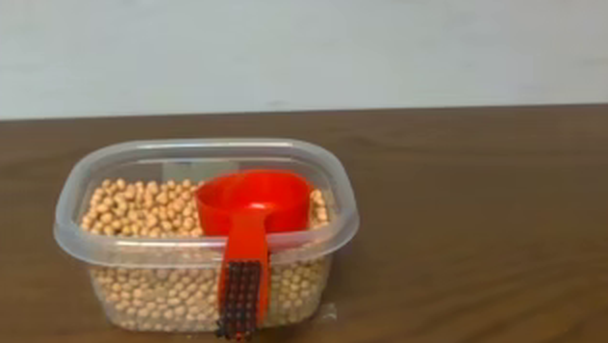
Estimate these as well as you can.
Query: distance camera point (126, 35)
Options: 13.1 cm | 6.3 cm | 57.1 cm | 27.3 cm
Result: 57.1 cm
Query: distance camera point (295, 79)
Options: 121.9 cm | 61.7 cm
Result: 61.7 cm
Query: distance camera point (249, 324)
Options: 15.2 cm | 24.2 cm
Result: 24.2 cm
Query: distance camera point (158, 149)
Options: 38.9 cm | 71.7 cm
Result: 38.9 cm
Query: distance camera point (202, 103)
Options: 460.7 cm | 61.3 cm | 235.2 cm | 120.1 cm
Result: 61.3 cm
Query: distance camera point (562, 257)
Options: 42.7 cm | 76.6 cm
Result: 42.7 cm
